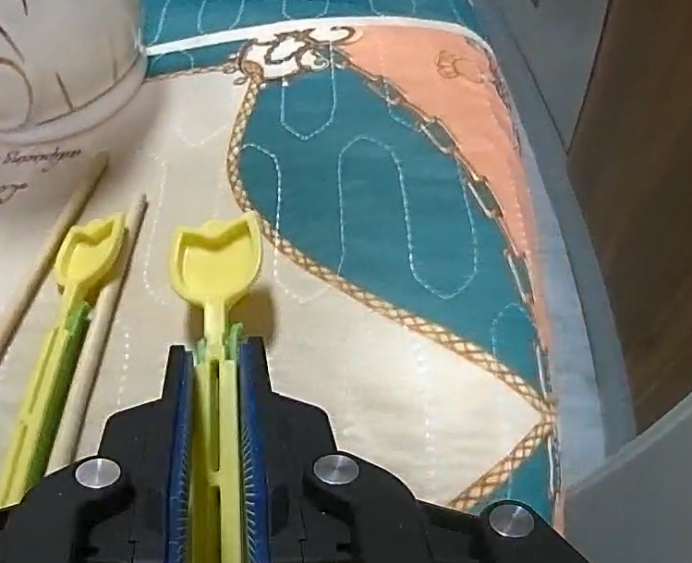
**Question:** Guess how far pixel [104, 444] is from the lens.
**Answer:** 8.6 cm

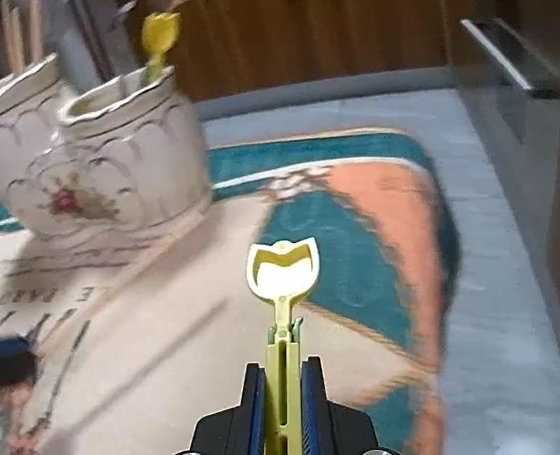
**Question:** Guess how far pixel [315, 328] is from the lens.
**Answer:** 20.2 cm

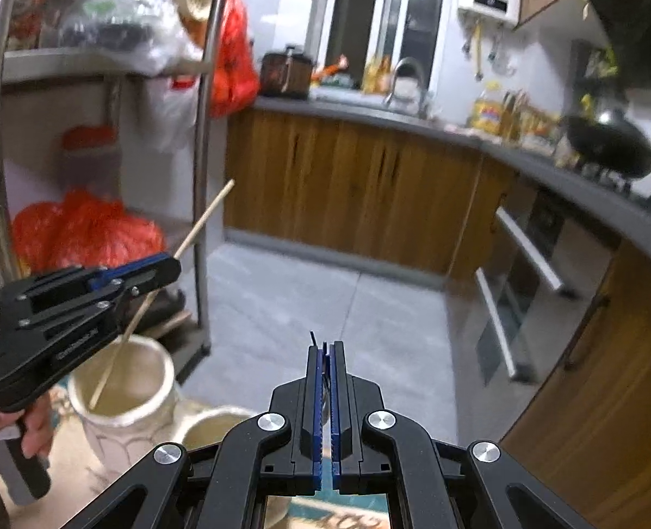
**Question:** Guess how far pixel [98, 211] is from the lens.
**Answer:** 56.8 cm

